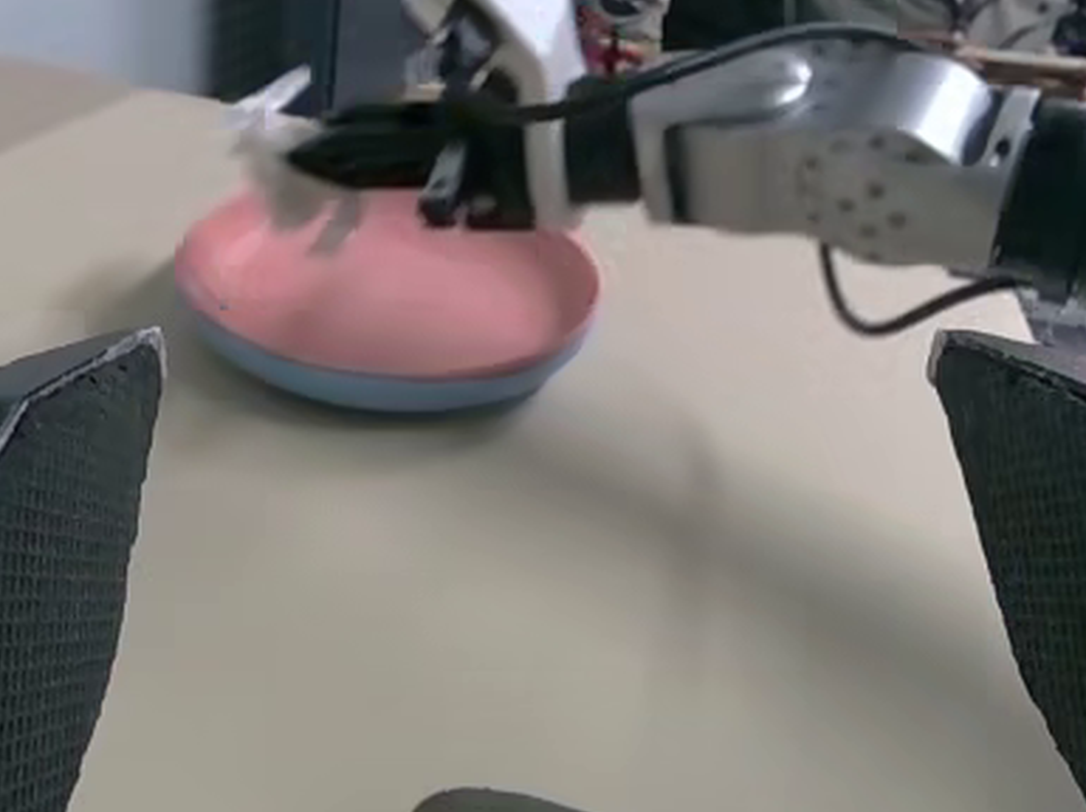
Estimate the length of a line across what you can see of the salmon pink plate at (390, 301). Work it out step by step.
True span: about 17.9 cm
Endpoints: (187, 301), (596, 301)
Span in pixels = 596 - 187 = 409 px
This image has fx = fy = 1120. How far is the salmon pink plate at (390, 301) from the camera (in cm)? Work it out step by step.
Distance = focal length * true span / span in pixels = 1120 * 17.9 / 409 = 49.0 cm
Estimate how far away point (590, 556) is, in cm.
37.8
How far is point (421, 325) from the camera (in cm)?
50.3
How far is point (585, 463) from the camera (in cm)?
42.7
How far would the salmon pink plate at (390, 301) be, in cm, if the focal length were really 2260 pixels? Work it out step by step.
Distance = focal length * true span / span in pixels = 2260 * 17.9 / 409 = 98.9 cm
